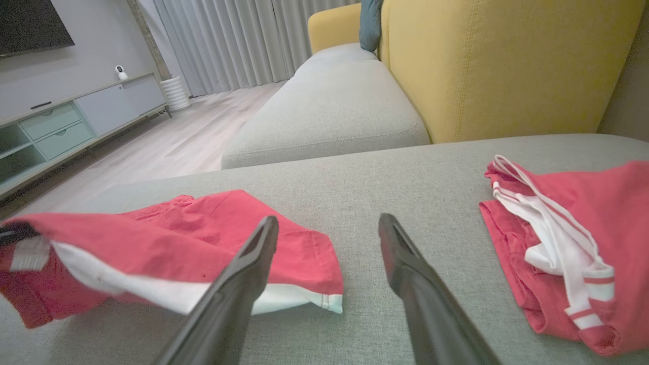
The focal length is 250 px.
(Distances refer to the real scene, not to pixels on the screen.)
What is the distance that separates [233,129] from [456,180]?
202.7cm

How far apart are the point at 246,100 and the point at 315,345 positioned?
310.5cm

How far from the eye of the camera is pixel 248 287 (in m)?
0.08

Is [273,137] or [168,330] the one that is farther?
[273,137]

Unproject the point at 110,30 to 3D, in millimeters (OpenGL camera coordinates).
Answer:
(-2234, 1797, -2464)

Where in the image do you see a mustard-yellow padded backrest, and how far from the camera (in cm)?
[507,66], 42.3 cm

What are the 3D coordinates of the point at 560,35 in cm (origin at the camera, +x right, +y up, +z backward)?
(38.6, 27.5, -38.5)

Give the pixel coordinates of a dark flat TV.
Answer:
(30, 22)

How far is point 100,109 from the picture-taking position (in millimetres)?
2028

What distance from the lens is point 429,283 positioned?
0.234ft

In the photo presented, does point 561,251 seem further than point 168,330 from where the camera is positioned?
No

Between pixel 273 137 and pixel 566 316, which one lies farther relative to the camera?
pixel 273 137

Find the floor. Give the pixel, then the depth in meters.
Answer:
(177, 147), 1.893 meters

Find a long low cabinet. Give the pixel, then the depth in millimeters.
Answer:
[75,116], 1833 millimeters

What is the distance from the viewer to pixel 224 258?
0.20 meters

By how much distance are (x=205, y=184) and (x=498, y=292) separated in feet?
1.44

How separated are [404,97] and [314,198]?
0.60m

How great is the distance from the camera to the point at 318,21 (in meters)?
2.39

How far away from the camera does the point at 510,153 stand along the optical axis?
34.9cm

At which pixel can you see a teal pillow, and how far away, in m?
[370, 22], 1.516 m

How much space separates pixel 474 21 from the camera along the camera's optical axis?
0.41 m

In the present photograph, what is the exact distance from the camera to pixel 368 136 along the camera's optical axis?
1.940ft
